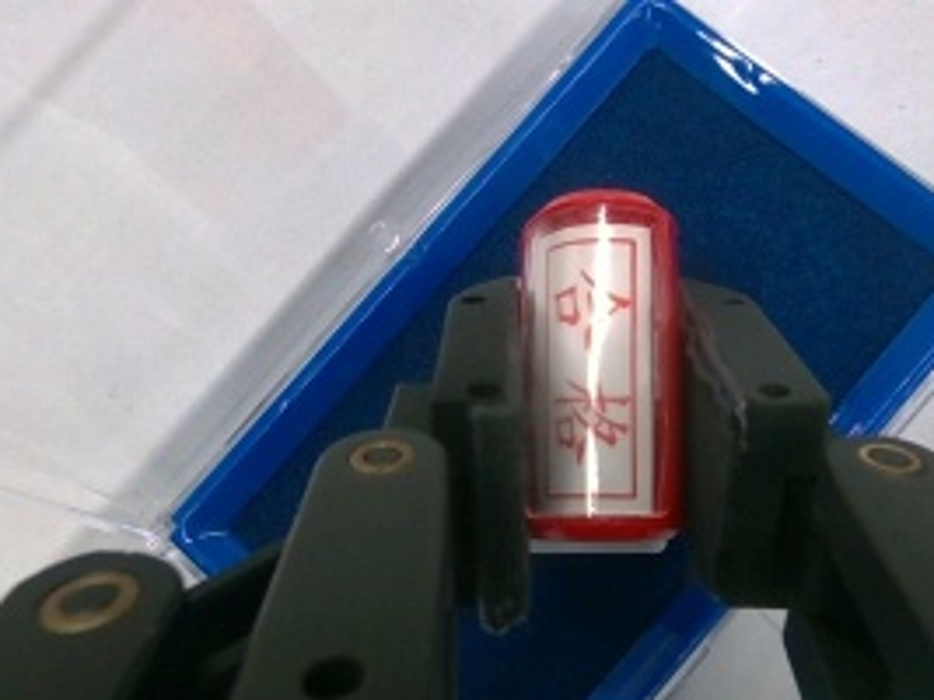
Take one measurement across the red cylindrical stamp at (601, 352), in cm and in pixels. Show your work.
True size ≈ 4.7 cm
Endpoints: (601, 190), (601, 540)
Apparent size = 540 - 190 = 350 px
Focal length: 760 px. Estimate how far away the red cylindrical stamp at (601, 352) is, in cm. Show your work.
Distance from the camera = focal length * true size / apparent size = 760 * 4.7 / 350 = 10.2 cm
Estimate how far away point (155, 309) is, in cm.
15.7
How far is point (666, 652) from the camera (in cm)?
12.4
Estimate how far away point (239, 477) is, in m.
0.13
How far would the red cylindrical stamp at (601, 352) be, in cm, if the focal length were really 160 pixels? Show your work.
Distance from the camera = focal length * true size / apparent size = 160 * 4.7 / 350 = 2.1 cm
